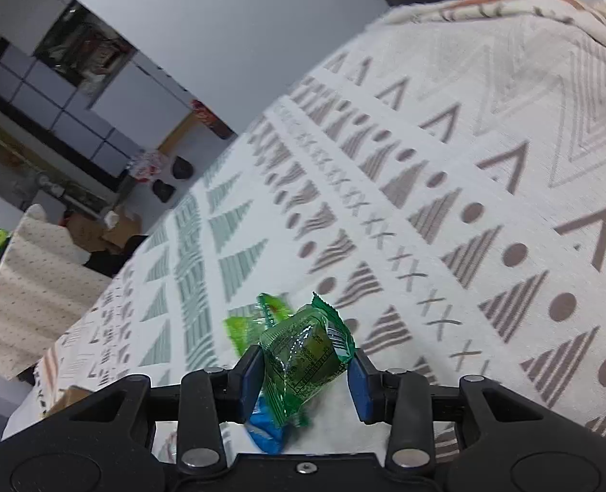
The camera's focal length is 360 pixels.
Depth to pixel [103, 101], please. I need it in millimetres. 2167 millimetres
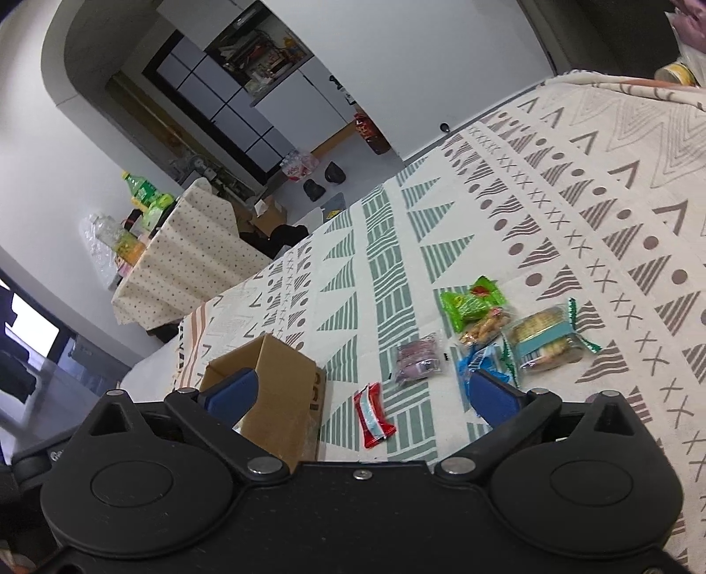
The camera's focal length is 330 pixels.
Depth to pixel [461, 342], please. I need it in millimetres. 289 millimetres
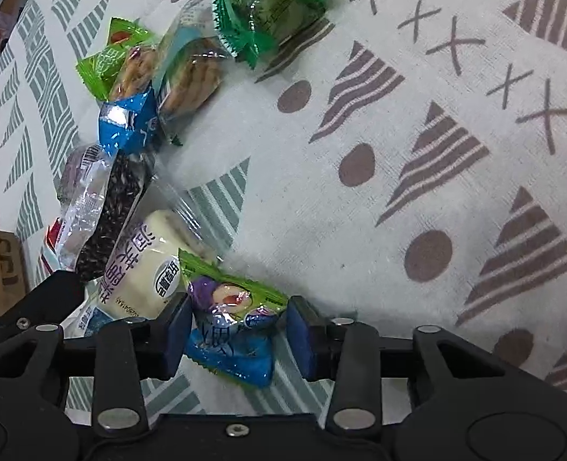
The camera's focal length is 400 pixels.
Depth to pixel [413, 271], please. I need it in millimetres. 127 millimetres
